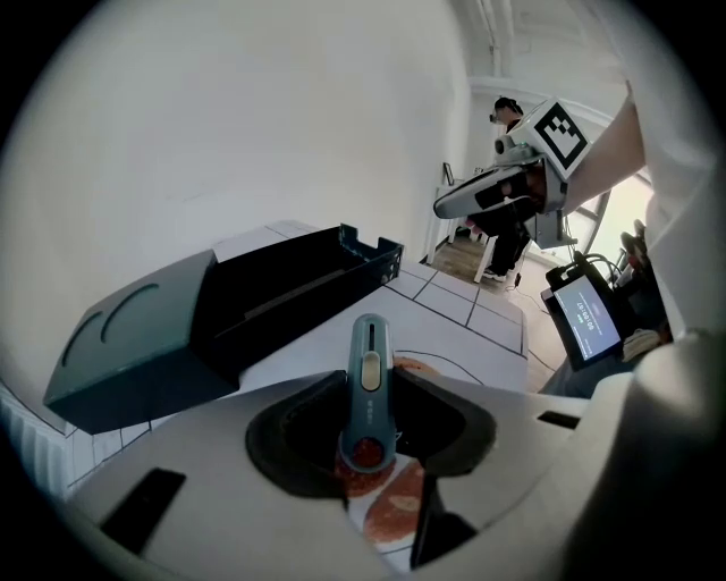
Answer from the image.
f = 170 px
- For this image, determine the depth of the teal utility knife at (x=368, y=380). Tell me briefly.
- Maybe 0.097 m.
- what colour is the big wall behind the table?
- The wall is white.
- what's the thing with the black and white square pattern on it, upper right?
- It's a fiducial marker mounted on the other gripper device.
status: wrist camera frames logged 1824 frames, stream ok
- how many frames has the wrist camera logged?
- The wrist camera has logged 1824 frames.
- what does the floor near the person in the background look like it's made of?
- wood or wood-look planks
